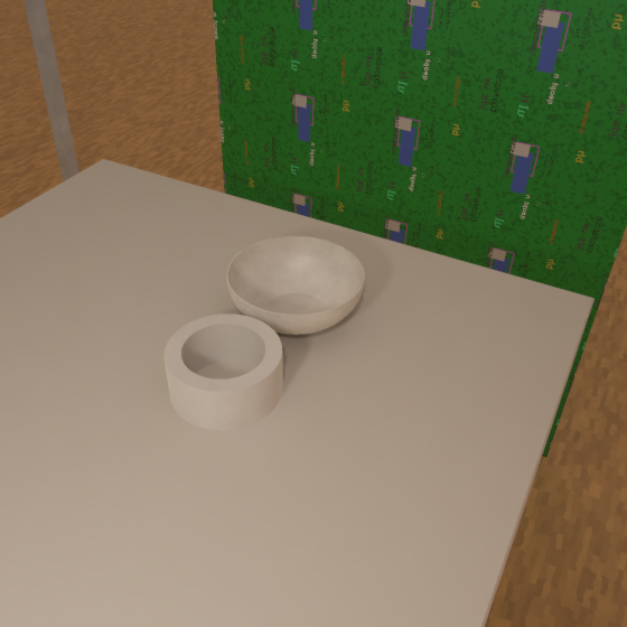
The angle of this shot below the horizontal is 38°.
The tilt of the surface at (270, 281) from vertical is 52°.
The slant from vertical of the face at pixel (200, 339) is 0°.
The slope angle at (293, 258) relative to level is 60°.
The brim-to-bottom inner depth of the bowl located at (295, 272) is 2 inches.
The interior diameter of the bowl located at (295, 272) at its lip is 5 inches.
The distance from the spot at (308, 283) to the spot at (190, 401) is 9 inches.
